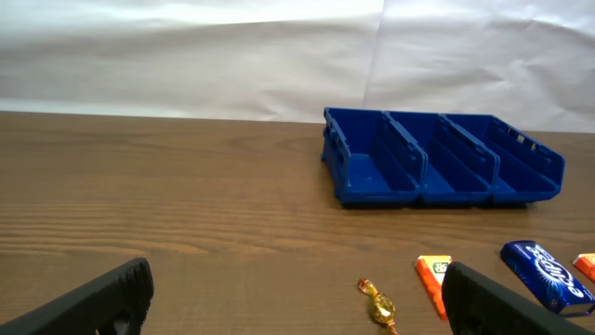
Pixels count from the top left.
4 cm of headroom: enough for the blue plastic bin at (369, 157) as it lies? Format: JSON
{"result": false}
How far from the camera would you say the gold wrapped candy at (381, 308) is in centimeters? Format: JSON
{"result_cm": 26.4}
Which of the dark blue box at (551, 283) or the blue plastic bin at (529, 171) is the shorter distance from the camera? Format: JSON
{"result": "dark blue box"}
